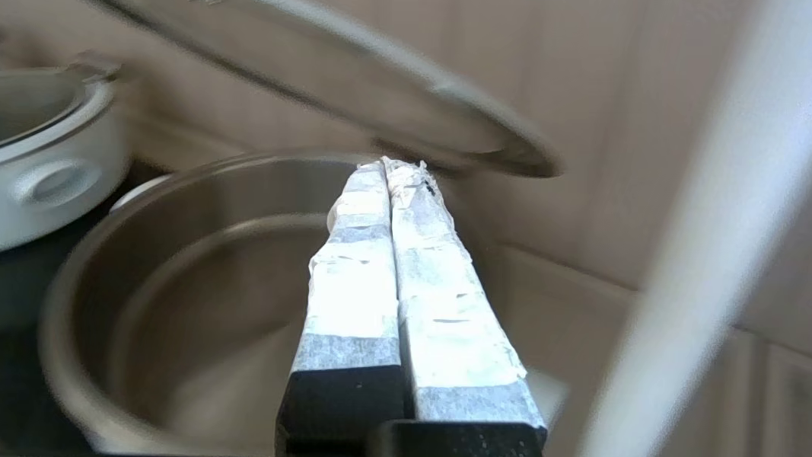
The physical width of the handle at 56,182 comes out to 4.6 cm.
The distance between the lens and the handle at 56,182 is 52.0 cm.
